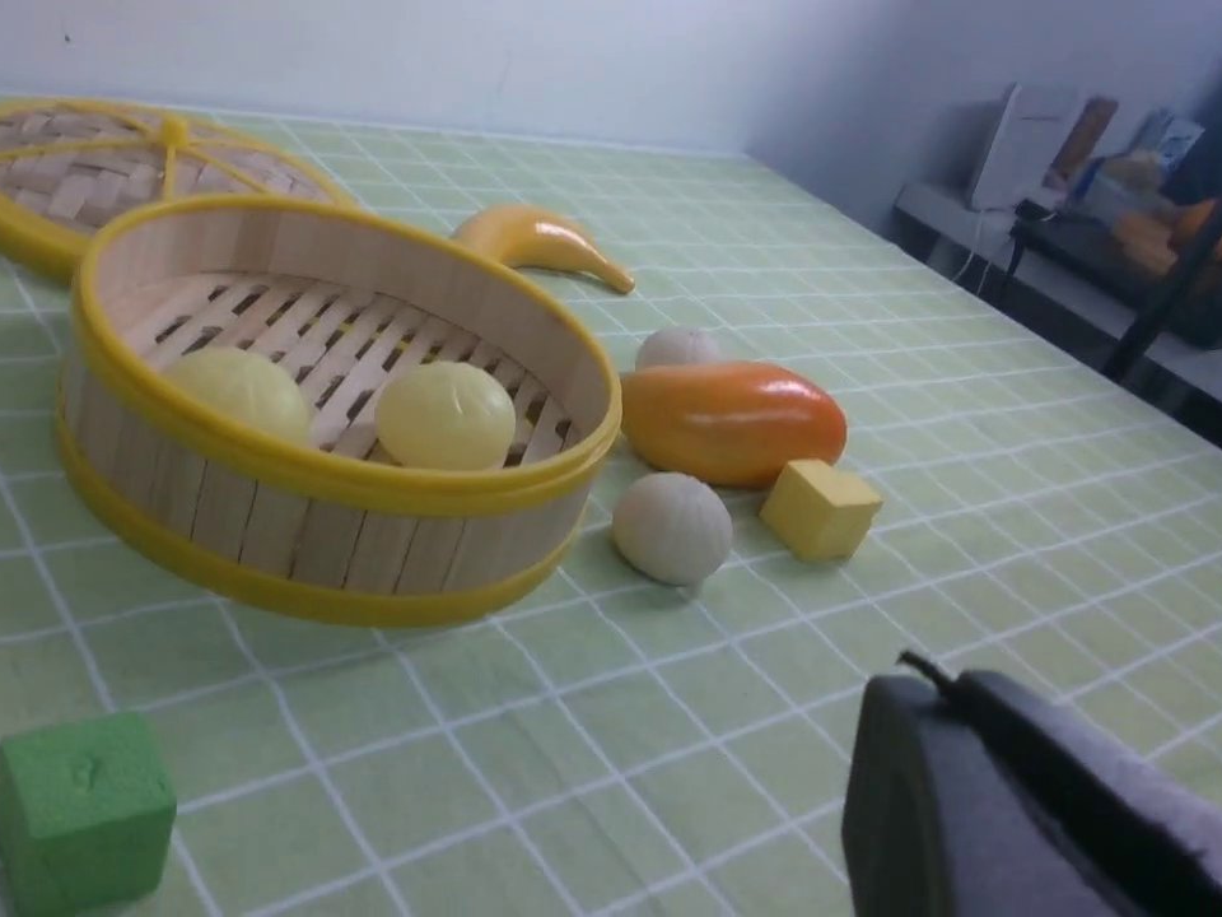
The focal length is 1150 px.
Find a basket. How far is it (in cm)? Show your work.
Location: (330, 536)
Edges: (72, 332), (585, 499)
Size in the image = sqrt((585 - 72)^2 + (499 - 332)^2) = 539 px
Real size: about 19.4 cm
Depth = focal length * real size / size in the image = 1150 * 19.4 / 539 = 41.4 cm
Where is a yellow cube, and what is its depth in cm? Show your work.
Location: (819, 508)
Edges: (774, 484), (864, 538)
Size in the image = sqrt((864 - 774)^2 + (538 - 484)^2) = 105 px
Real size: about 5.0 cm
Depth = focal length * real size / size in the image = 1150 * 5.0 / 105 = 54.8 cm
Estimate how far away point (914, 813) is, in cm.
9.3
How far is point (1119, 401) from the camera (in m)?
0.874
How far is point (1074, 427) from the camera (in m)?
0.797
